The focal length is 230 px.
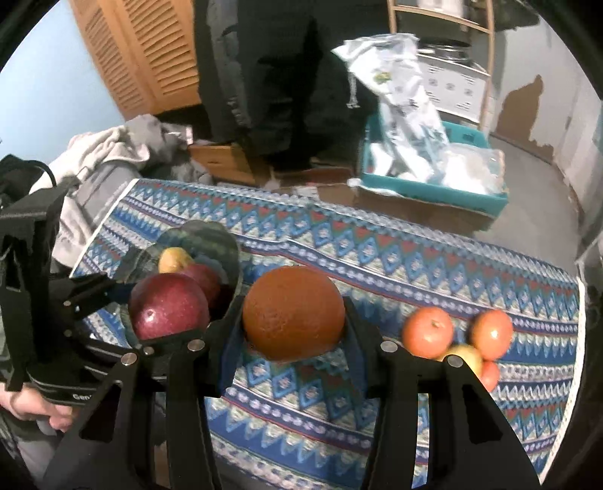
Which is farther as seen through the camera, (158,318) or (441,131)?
(441,131)

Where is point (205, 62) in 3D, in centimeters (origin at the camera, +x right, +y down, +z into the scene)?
(-23.2, -48.8, 45.4)

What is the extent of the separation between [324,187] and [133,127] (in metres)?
0.765

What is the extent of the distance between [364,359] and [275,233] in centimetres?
30.6

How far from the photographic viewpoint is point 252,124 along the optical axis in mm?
520

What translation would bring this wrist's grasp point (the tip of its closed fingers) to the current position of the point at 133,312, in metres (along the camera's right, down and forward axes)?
(-0.116, 0.013, 0.006)

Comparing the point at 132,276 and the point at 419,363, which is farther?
the point at 132,276

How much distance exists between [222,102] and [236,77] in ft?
0.376

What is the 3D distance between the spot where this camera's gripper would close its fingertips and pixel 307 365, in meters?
0.165

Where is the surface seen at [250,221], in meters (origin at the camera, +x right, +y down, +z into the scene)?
(-0.071, -0.040, 0.397)

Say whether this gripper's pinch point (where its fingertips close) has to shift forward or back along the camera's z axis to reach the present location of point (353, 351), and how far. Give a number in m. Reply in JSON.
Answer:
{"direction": "back", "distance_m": 0.046}

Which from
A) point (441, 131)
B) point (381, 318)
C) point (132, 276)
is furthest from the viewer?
point (441, 131)

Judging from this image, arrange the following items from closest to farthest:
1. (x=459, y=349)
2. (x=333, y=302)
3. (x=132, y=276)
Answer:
(x=333, y=302)
(x=459, y=349)
(x=132, y=276)

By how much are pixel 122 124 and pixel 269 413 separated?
140.0 cm

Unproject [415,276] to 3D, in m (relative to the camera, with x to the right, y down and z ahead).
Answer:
(0.171, 0.045, 0.287)

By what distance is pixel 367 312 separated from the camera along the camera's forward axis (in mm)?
280

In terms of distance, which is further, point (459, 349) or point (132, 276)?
point (132, 276)

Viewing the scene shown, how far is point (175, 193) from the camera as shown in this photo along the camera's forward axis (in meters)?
0.475

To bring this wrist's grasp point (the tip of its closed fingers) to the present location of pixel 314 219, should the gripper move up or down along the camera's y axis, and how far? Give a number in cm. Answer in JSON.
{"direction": "up", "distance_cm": 7.2}

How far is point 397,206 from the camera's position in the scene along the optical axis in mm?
460

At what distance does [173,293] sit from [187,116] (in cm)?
103.2

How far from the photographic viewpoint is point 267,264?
32.9 centimetres

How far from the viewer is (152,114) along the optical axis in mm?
784

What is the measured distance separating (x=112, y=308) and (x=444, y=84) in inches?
37.32

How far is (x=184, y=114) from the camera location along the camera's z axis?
862 millimetres

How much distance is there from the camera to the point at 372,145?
518 millimetres

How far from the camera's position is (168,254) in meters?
0.323
